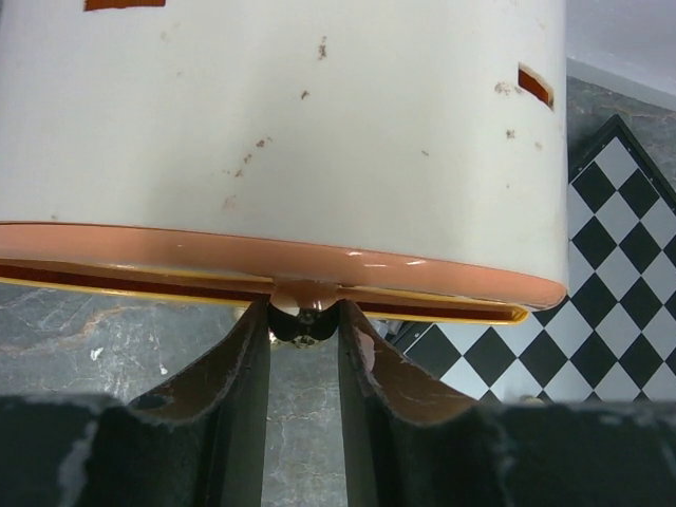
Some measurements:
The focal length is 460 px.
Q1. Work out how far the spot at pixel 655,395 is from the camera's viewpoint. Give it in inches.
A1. Approximately 16.4 in.

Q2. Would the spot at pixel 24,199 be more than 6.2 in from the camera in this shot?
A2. No

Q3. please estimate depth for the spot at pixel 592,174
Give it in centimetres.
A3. Somewhere near 41.8 cm.

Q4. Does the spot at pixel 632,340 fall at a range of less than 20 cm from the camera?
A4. No

